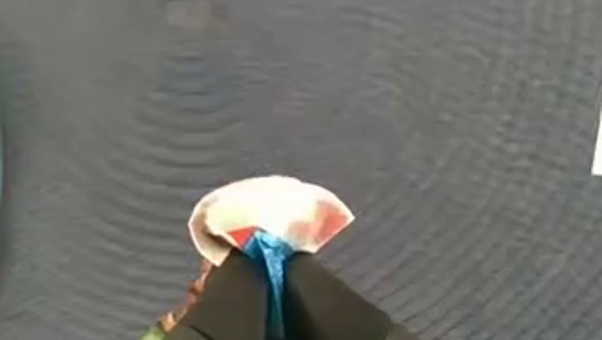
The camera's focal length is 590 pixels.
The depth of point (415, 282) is 18.3 cm.
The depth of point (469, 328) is 18.6 cm.
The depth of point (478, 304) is 18.5 cm.
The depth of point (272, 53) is 17.0 cm.
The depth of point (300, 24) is 16.9 cm.
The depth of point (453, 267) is 18.3 cm.
